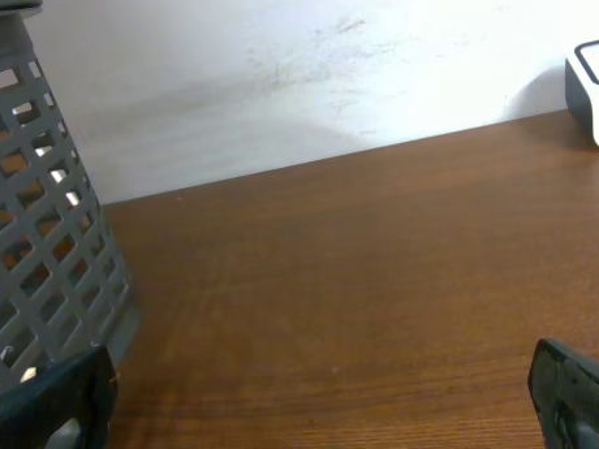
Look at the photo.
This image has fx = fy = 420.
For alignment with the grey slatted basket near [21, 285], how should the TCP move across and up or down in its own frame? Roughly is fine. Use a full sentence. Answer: Aligning the claw with the grey slatted basket near [21, 285] in the end effector's frame takes 20 cm left and 9 cm down.
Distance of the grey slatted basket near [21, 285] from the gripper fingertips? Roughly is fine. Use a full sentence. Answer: The straight-line distance between the gripper tips and the grey slatted basket near [21, 285] is 27 cm.
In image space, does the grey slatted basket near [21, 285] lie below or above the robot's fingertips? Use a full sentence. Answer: In the image, the grey slatted basket near [21, 285] is above the robot's fingertips.
